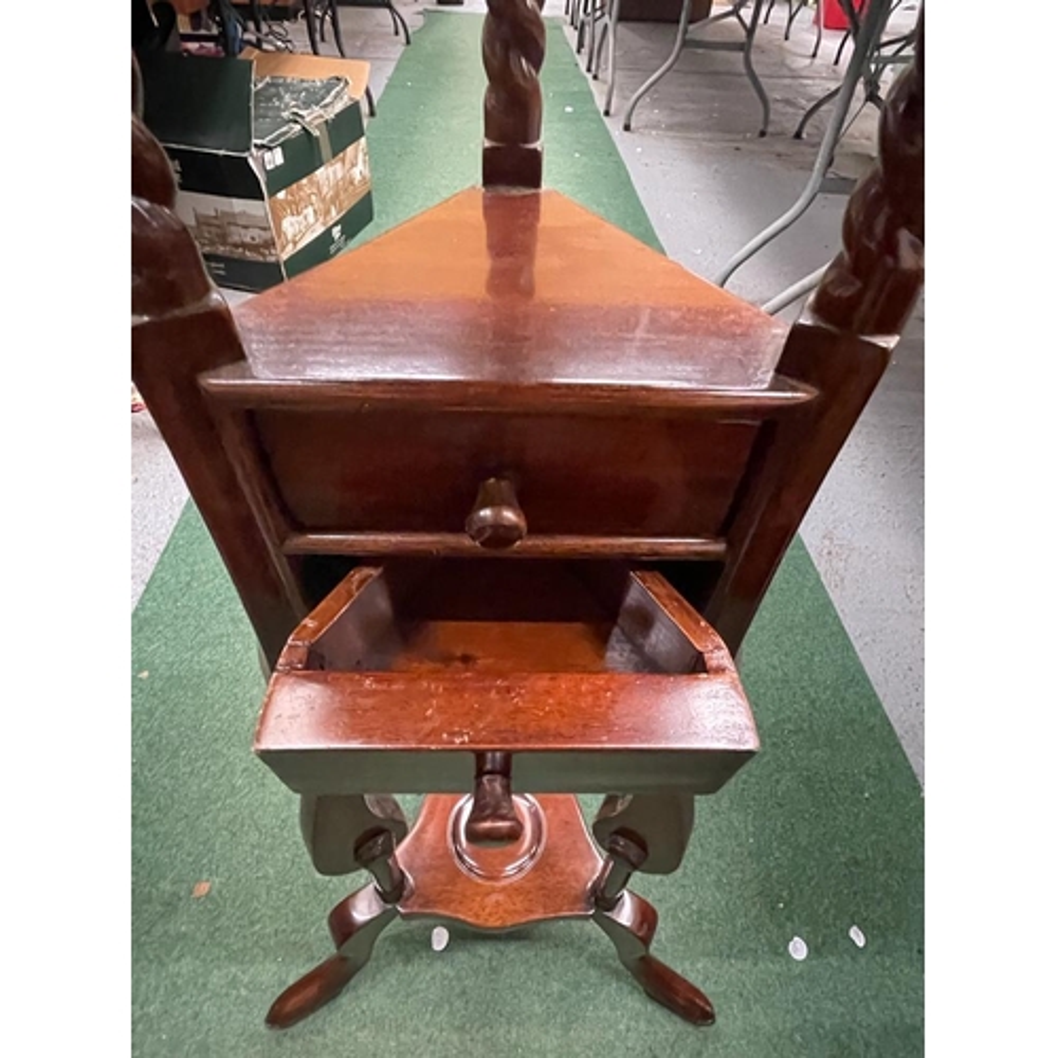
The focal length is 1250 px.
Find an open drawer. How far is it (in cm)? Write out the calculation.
Pixel: (504, 682)
Opposite edges: (271, 682), (741, 686)
Size in the image = √((741 - 271)² + (686 - 682)²) = 470 px
Physical size ≈ 21.9 cm
Depth = focal length · physical size / size in the image = 1250 · 21.9 / 470 = 58.2 cm
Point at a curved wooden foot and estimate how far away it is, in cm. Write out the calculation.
Pixel: (648, 968)
Opposite edges: (614, 906), (699, 1023)
Size in the image = √((699 - 614)² + (1023 - 906)²) = 145 px
Physical size ≈ 10.9 cm
Depth = focal length · physical size / size in the image = 1250 · 10.9 / 145 = 94.0 cm
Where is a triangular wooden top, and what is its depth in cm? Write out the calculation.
Pixel: (508, 312)
Opposite edges: (246, 303), (783, 329)
Size in the image = √((783 - 246)² + (329 - 303)²) = 538 px
Physical size ≈ 28.6 cm
Depth = focal length · physical size / size in the image = 1250 · 28.6 / 538 = 66.4 cm
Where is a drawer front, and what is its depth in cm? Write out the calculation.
Pixel: (517, 451)
Opposite edges: (271, 468), (741, 472)
Size in the image = √((741 - 271)² + (472 - 468)²) = 470 px
Physical size ≈ 24.1 cm
Depth = focal length · physical size / size in the image = 1250 · 24.1 / 470 = 64.1 cm
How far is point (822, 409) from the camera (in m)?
0.600
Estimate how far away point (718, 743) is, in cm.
56.2
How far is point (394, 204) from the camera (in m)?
2.252
